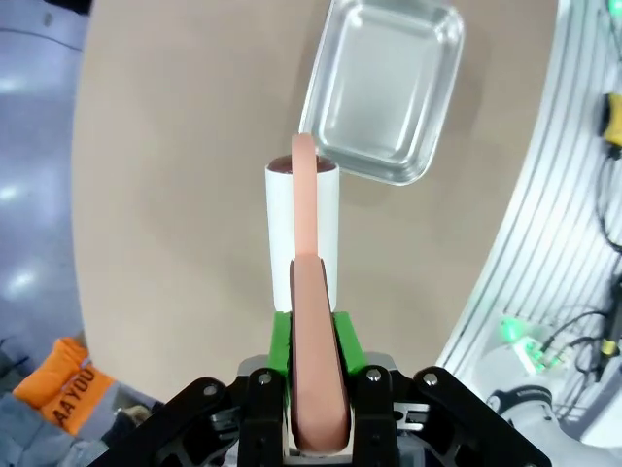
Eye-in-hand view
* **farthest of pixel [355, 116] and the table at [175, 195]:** the table at [175, 195]
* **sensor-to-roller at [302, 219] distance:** 6.8 inches
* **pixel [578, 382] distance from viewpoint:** 22.4 inches
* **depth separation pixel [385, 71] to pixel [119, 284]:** 6.6 inches
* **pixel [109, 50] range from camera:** 14.9 inches
